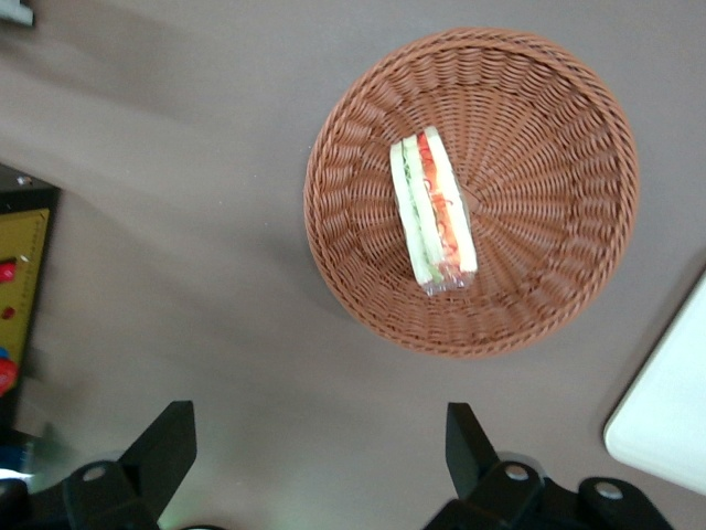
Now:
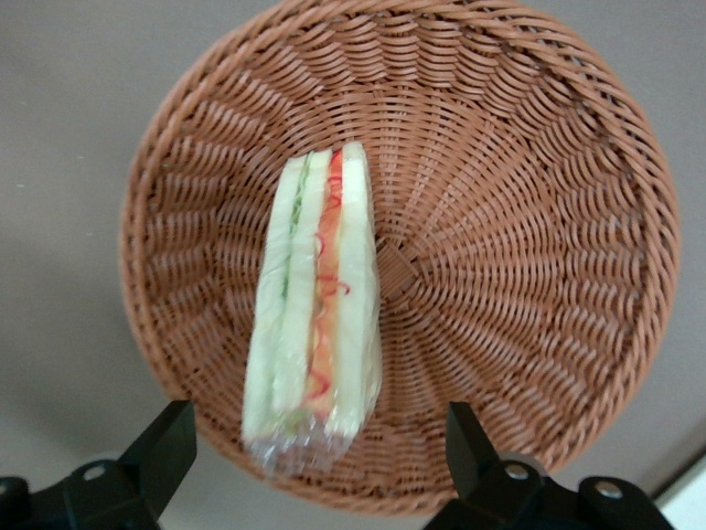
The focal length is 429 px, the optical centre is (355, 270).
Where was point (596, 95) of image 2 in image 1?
[564, 68]
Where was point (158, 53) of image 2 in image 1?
[296, 102]
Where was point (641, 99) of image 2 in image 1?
[597, 62]
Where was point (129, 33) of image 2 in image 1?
[278, 94]
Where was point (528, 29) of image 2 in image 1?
[519, 42]
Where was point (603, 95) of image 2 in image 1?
[569, 67]
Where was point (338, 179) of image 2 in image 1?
[426, 149]
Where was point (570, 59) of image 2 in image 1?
[546, 52]
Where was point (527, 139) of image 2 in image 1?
[531, 102]
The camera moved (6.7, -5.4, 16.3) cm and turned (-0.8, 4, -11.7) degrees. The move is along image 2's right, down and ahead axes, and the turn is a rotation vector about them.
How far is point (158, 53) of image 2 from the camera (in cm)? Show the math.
In image 1: (296, 102)
Lens distortion: small
With the camera's turn undone = (296, 102) rotated by (0.8, -4, 11.7) degrees = (302, 82)
Parallax in x = 302 − 158 = 144 px
Pixels from centre = 302 − 355 = -53 px
Depth = (focal length × move right − pixels from centre × move ahead) ÷ parallax = (429 × 6.7 − (-53) × 16.3) ÷ 144 = (2874.3 − (-863.9)) ÷ 144 = 3738.2 ÷ 144 = 26.0 cm
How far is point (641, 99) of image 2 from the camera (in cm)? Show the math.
In image 1: (597, 62)
Lens distortion: small
With the camera's turn undone = (597, 62) rotated by (0.8, -4, 11.7) degrees = (596, 112)
Parallax in x = 596 − 641 = -45 px
Pixels from centre = 596 − 355 = 241 px
Depth = (focal length × move right − pixels from centre × move ahead) ÷ parallax = (429 × 6.7 − 241 × 16.3) ÷ (-45) = (2874.3 − 3928.3) ÷ (-45) = -1054 ÷ (-45) = 23.4 cm
